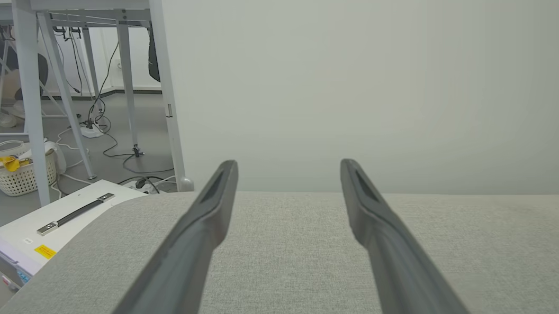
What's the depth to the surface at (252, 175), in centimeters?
Approximately 61.2 cm.
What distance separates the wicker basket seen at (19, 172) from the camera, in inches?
Approximately 36.7 in.
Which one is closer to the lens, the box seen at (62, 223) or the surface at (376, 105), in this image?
The surface at (376, 105).
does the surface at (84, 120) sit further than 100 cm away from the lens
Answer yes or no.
Yes.
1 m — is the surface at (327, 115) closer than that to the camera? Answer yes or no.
Yes.
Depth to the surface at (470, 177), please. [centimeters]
Approximately 60.0 cm.
